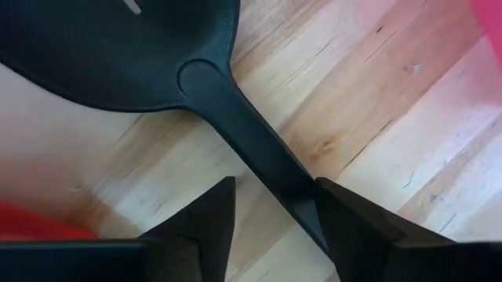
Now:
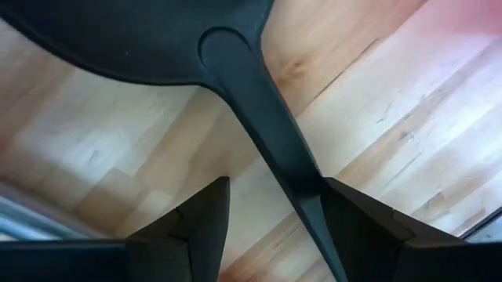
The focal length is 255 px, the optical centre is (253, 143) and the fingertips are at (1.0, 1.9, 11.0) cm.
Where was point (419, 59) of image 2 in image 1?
[433, 132]
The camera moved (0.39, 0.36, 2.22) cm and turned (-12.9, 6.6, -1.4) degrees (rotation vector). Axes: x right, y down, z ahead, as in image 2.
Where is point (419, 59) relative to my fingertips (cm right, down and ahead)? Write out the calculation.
Match in image 1: (433, 132)
Lens distortion: small
Without the rotation = (433, 132) rotated by (12.9, -6.6, 1.4) degrees = (398, 80)
Disparity in x = 398 - 419 = -21 px
Pixels from centre = 398 - 253 = 145 px
Depth = (focal length × move right - pixels from centre × move ahead) / disparity = (255 × 0.39 - 145 × 2.22) / (-21) = (99.45 - 321.9) / (-21) = -222.45 / (-21) = 10.6 cm
Right of the camera = (x - centre x) × depth / focal length = (419 - 253) × 10.6 / 255 = 6.9 cm
Down from the camera = (y - centre y) × depth / focal length = (59 - 143) × 10.6 / 255 = -3.5 cm
Offset = (right, down, depth) - fingertips = (6.9, -3.5, 10.6) - (1.0, 1.9, 11.0) = (5.9, -5.4, -0.4) cm
Is that point where the fingertips would close? no
